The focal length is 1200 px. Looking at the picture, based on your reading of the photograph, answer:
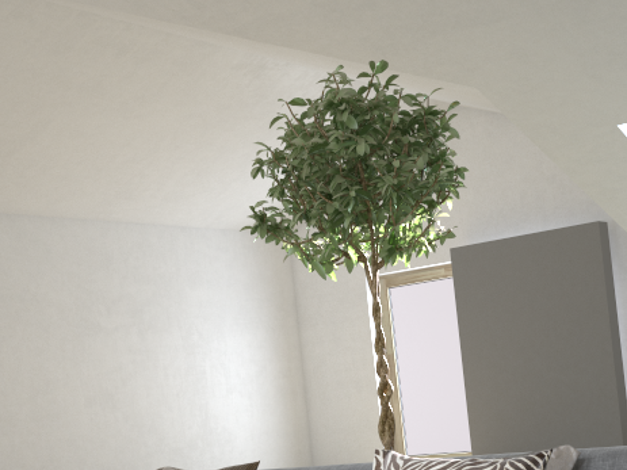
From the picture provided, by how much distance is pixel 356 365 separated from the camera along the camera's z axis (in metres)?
12.8

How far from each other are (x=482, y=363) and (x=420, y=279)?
1.44 m

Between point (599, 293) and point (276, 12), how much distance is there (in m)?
4.78

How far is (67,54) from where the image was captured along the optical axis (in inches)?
349

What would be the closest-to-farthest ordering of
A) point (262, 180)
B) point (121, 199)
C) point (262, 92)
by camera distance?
point (262, 92)
point (121, 199)
point (262, 180)

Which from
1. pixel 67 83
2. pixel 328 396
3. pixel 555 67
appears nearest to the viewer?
pixel 555 67

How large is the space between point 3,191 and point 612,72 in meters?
5.27

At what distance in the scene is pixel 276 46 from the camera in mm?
7822

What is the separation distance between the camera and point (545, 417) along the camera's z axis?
1105cm

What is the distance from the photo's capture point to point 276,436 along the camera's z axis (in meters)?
12.8

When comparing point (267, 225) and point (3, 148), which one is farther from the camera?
point (3, 148)

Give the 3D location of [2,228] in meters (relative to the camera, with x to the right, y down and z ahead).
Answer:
(-2.65, -0.04, 10.52)

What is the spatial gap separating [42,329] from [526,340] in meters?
4.41

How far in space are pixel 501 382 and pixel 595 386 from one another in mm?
980

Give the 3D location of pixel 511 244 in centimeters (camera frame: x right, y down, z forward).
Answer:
(188, 9, 1138)

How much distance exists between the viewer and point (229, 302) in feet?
41.2

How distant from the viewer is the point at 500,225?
1183 centimetres

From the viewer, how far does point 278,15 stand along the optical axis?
24.2 ft

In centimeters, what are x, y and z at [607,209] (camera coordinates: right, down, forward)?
(221, -19, 900)

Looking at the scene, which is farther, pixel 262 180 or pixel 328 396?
pixel 328 396

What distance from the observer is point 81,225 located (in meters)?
11.2

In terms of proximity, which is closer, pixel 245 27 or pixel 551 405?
pixel 245 27

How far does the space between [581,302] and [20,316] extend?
4.98m
